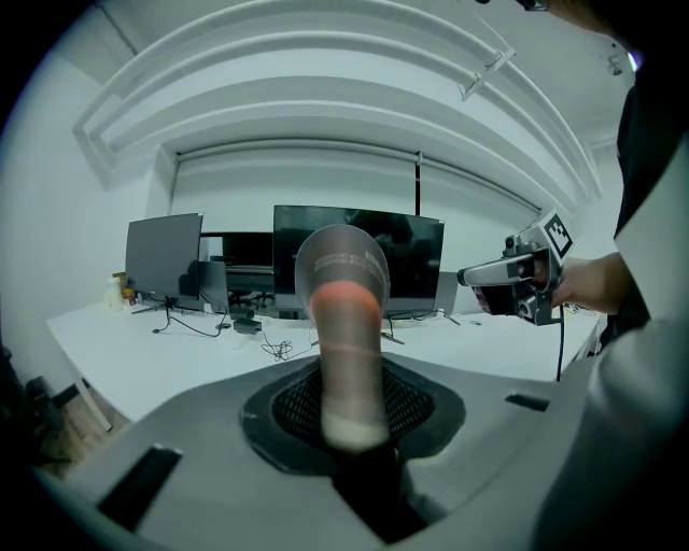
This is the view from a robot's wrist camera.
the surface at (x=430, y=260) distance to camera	58 cm
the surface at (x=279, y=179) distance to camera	87 cm
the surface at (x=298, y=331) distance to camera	62 cm
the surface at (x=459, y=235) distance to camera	105 cm
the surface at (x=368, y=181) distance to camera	93 cm
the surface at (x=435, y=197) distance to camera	99 cm
